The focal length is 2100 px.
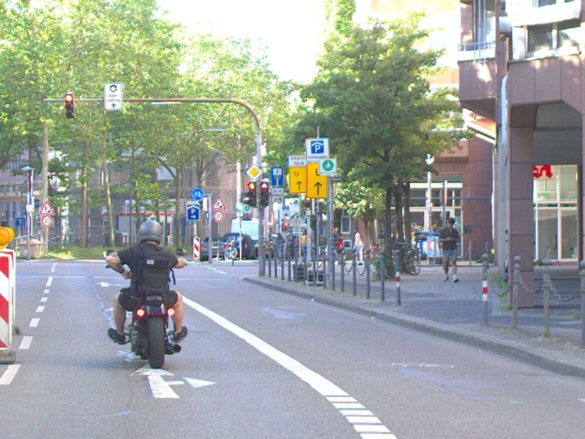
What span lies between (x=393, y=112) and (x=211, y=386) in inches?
1471

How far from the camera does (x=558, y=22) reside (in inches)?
1298

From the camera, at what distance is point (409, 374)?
2301 cm

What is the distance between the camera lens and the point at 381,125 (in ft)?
192

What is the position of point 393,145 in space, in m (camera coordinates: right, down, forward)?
(2.77, -2.03, 57.79)

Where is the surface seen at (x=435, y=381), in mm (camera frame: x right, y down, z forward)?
(1479, 1663, 21694)

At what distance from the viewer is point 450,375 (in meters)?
23.0

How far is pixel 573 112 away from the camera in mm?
35227

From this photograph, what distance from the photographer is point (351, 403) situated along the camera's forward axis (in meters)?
18.7

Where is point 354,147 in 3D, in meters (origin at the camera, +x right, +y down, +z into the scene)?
(1.74, -2.02, 58.96)

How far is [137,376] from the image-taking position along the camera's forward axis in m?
21.9

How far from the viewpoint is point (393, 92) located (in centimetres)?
5711

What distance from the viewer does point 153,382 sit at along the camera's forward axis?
2089cm
